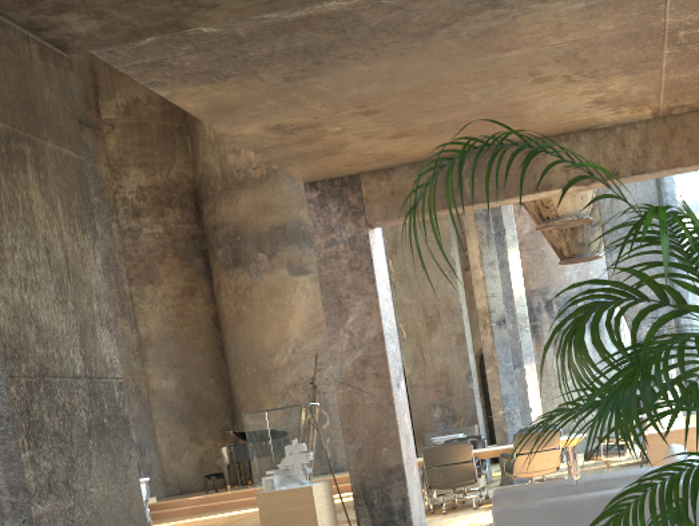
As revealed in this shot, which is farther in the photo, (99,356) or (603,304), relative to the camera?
(99,356)

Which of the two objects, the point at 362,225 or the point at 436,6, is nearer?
the point at 436,6

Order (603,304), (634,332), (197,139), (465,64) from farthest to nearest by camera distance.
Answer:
(197,139), (465,64), (603,304), (634,332)

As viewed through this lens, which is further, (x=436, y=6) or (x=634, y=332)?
(x=436, y=6)

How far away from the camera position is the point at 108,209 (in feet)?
91.6

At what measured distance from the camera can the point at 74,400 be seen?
560cm

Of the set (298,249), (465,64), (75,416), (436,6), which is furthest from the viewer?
(298,249)

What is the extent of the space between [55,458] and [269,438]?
114 ft

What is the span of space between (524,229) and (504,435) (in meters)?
8.45

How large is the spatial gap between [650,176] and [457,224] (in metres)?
14.8

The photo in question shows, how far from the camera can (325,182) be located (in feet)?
42.3

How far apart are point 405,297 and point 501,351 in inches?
82.3

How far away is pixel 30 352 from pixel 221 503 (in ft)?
63.9

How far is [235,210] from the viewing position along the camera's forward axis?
2769cm

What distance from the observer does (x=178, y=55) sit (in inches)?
334

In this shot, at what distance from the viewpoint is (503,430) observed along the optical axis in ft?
59.7

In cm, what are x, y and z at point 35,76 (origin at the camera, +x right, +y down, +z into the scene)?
(-146, -84, 599)

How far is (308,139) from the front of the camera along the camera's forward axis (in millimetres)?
11154

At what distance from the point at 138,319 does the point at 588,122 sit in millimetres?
17835

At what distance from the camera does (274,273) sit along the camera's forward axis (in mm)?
27073

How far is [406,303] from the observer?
19655 mm

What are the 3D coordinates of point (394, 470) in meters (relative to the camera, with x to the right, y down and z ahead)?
(0.46, 2.18, 12.40)

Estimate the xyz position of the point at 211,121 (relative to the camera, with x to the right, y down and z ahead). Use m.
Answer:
(-1.10, -1.11, 10.15)
